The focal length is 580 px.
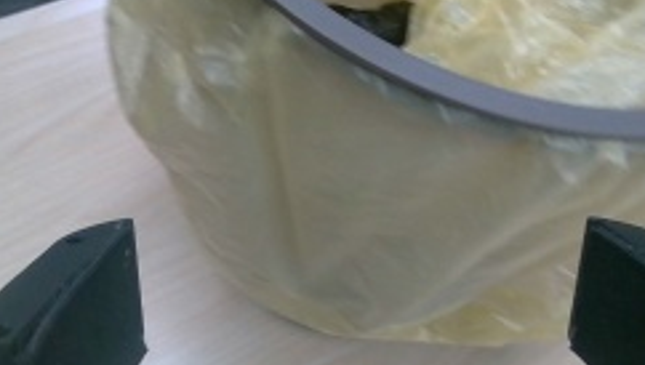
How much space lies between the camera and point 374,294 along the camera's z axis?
22.4cm

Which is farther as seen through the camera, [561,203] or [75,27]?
[75,27]

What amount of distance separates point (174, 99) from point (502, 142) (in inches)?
3.66

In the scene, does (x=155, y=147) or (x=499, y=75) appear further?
(x=499, y=75)

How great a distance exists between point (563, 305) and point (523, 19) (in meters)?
0.133

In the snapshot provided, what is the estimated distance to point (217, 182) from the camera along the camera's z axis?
188 mm

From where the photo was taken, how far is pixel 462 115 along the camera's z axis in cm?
13.7

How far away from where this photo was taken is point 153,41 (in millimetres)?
176

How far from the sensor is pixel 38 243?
347 mm

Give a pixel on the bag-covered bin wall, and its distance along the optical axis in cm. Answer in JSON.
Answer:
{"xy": [377, 203], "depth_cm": 17.2}

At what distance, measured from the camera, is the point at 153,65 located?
0.178 metres

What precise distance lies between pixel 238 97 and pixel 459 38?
0.385 feet

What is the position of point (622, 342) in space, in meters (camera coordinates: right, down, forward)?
(0.046, 0.025, 0.088)

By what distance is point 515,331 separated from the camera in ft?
0.937

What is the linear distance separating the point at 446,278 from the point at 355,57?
0.338ft

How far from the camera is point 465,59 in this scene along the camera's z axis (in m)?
0.232

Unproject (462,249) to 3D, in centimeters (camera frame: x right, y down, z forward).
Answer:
(4.4, 2.1, 18.5)

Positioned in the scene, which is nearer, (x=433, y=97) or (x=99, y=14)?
(x=433, y=97)
